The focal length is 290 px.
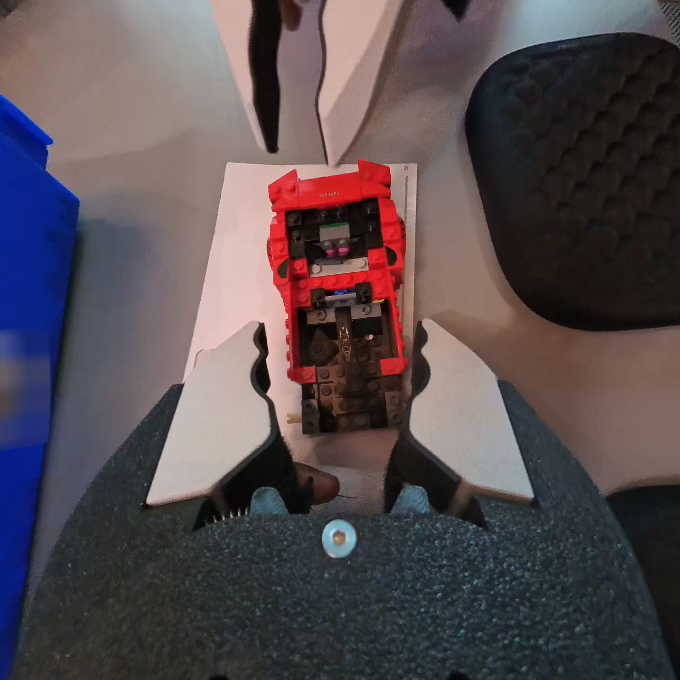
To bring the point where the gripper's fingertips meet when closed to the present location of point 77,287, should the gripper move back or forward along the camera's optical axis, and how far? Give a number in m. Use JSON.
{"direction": "forward", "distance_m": 0.043}

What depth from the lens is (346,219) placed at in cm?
15.2

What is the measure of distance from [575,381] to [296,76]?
0.913 ft

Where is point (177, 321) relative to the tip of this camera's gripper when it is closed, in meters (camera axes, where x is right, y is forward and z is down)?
(-0.099, 0.030, -0.003)

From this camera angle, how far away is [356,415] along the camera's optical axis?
0.466 feet

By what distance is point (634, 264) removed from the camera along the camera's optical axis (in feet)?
0.454

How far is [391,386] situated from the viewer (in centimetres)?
14.0

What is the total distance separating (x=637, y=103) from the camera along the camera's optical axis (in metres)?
0.158

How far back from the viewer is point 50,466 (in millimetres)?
158

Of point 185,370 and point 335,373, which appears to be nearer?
point 335,373

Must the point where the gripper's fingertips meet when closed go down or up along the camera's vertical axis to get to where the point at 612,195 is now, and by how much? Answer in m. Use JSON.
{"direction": "up", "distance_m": 0.066}

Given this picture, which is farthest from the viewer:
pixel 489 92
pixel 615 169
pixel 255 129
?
pixel 489 92

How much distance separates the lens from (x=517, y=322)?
15.5 centimetres

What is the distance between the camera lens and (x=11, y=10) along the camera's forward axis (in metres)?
0.268

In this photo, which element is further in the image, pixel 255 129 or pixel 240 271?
pixel 240 271

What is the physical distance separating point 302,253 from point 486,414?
11.5 cm

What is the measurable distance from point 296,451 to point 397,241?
11.9cm

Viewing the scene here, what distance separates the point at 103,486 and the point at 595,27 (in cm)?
36.7

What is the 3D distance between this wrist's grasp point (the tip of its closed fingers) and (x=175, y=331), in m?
0.103

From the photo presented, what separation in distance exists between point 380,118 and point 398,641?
253 mm

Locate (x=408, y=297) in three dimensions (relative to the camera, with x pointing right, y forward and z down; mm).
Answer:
(39, 163, -24)

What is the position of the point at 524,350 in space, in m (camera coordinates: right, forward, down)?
(0.098, 0.151, 0.006)

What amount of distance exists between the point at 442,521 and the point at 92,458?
0.624ft

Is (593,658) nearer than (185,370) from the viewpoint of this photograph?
Yes

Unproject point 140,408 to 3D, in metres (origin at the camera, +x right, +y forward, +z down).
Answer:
(-0.114, 0.162, 0.039)

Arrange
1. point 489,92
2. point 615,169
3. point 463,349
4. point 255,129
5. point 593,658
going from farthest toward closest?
point 489,92 > point 615,169 > point 255,129 > point 463,349 > point 593,658

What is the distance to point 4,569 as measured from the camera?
0.439ft
